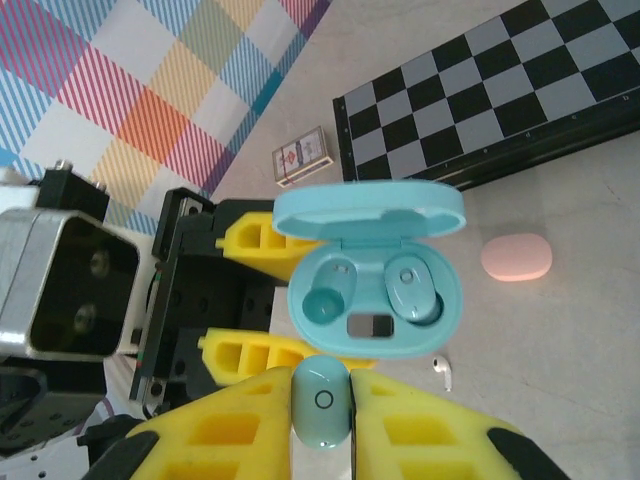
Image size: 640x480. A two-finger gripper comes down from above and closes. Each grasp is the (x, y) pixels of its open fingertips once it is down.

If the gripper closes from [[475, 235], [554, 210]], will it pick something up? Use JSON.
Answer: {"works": false, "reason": "misses"}

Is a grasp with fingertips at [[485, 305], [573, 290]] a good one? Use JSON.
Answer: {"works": false, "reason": "misses"}

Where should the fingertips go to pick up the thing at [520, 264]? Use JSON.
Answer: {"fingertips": [[511, 232], [521, 293]]}

